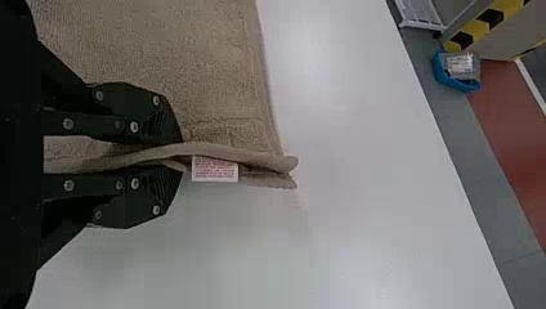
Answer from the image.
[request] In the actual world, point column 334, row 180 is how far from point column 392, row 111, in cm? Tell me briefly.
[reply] Measured point to point, point column 334, row 180 and point column 392, row 111 are 12.0 centimetres apart.
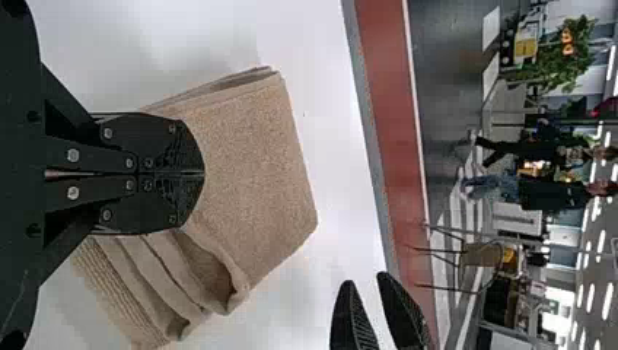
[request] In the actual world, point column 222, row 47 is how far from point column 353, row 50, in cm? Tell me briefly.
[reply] Measured point to point, point column 222, row 47 and point column 353, row 50 are 191.8 centimetres apart.
